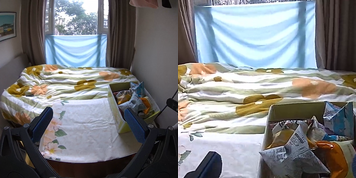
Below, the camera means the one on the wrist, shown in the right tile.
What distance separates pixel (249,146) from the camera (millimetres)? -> 556
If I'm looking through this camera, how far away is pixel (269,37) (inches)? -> 66
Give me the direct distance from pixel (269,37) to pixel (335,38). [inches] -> 25
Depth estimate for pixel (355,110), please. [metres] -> 0.93
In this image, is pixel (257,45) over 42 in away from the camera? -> Yes
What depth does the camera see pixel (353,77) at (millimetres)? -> 1285
